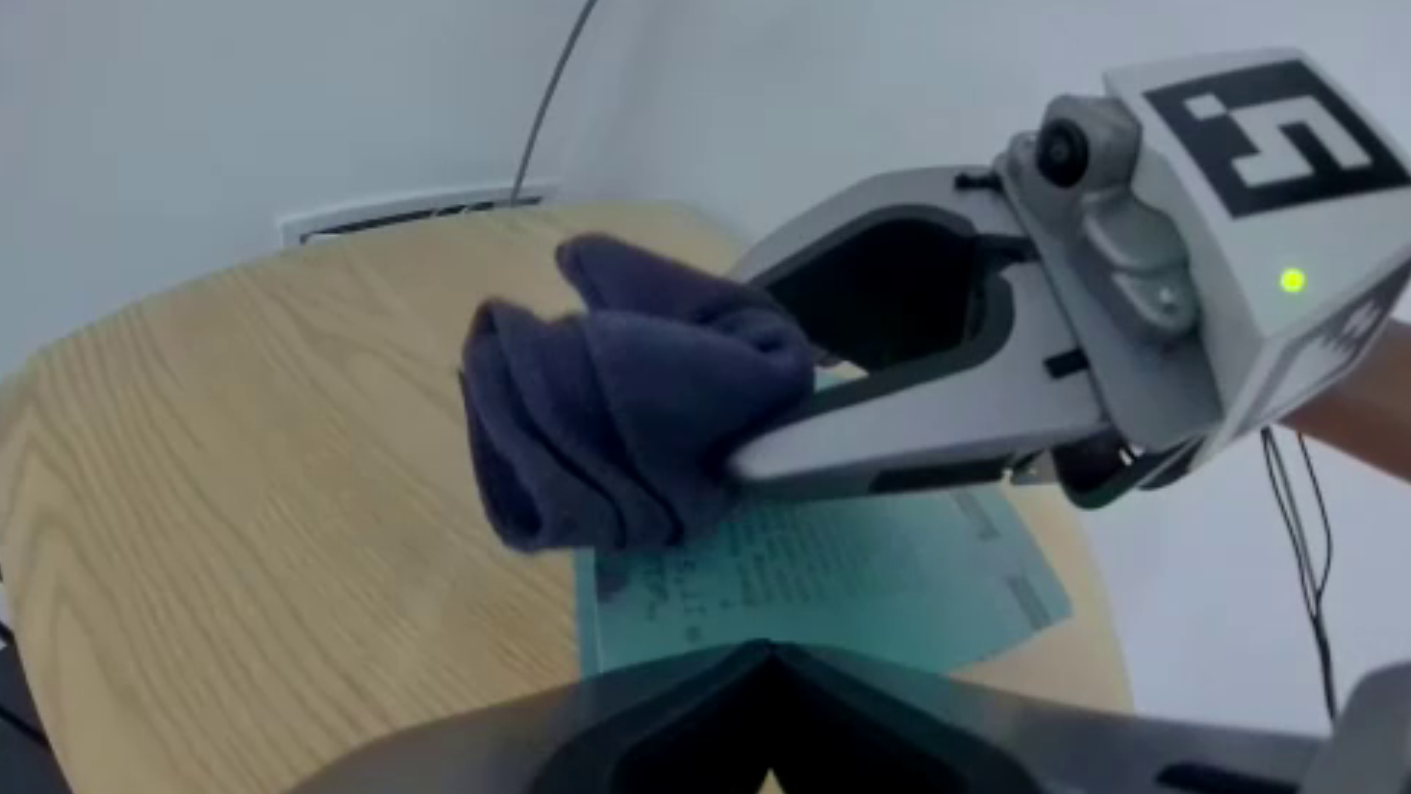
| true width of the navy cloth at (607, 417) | 93 millimetres |
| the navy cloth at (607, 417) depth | 103 millimetres |
